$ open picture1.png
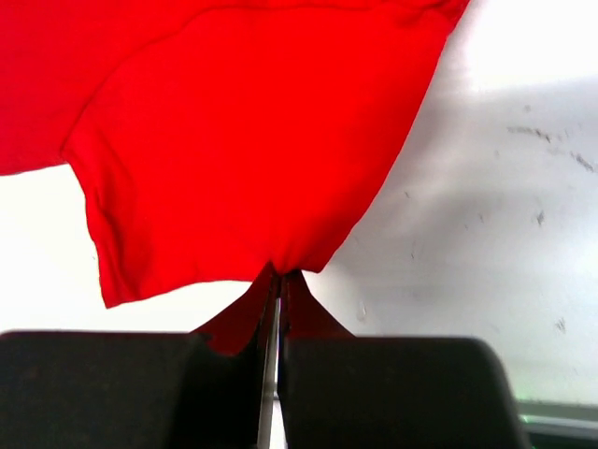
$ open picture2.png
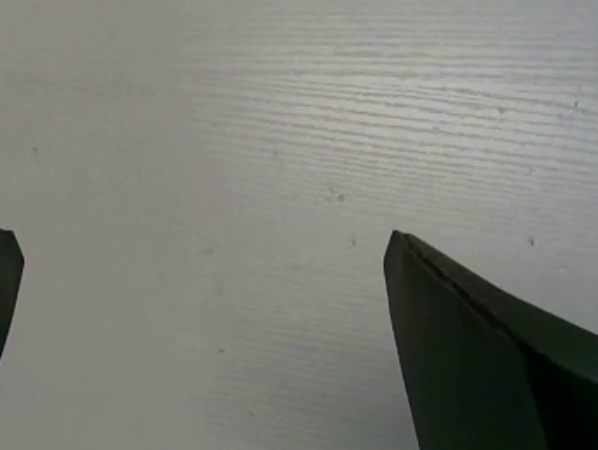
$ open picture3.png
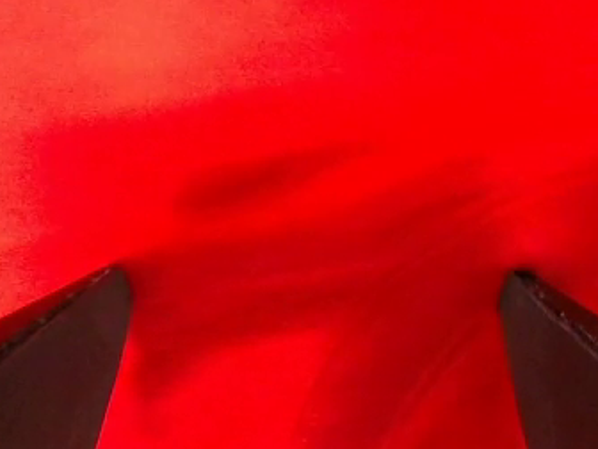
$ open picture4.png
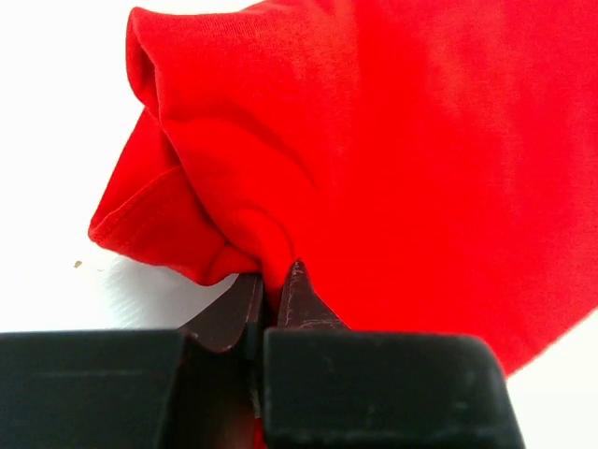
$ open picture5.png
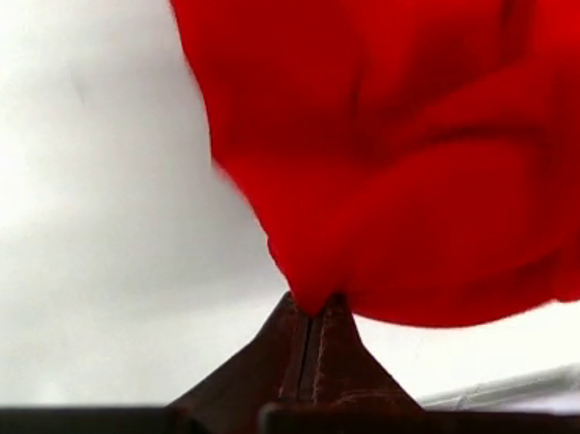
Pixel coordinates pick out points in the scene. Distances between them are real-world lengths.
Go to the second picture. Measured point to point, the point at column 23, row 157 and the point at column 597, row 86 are 31.3 centimetres apart.
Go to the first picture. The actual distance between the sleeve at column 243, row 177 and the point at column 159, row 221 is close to 6.2 centimetres.
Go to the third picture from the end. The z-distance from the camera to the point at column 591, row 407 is 9.7 centimetres.
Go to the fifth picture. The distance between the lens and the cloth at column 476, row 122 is 20.0 centimetres.
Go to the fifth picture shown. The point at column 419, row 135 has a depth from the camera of 20.1 centimetres.
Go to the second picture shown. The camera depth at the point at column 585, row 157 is 31.6 centimetres.
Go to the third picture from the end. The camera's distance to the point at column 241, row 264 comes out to 14.8 centimetres.
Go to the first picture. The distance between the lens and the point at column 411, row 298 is 18.5 centimetres.
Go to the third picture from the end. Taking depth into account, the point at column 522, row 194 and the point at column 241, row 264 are 6.0 centimetres apart.
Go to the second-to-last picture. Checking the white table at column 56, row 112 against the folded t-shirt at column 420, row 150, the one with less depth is the white table.
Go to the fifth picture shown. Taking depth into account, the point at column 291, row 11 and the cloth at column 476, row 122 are 7.1 centimetres apart.
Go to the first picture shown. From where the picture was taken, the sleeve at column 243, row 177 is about 17.4 centimetres away.
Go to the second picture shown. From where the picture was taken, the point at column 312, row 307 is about 35.1 centimetres away.
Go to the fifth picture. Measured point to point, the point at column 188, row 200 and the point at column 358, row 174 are 5.9 centimetres apart.
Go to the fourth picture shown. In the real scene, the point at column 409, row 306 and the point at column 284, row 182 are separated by 8.8 centimetres, point to point.
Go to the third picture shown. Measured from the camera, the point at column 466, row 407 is 15.2 centimetres away.
